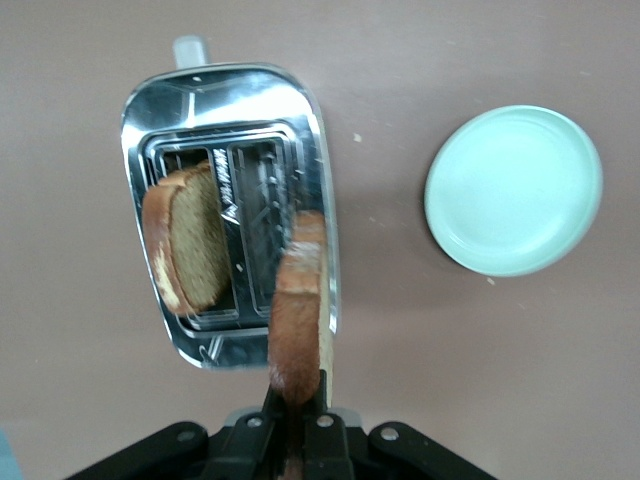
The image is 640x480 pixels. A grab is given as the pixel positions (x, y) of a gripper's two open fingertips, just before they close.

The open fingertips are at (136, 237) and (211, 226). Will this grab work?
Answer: Yes

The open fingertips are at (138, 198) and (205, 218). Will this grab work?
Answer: Yes

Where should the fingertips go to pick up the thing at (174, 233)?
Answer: [[134, 252], [220, 247]]

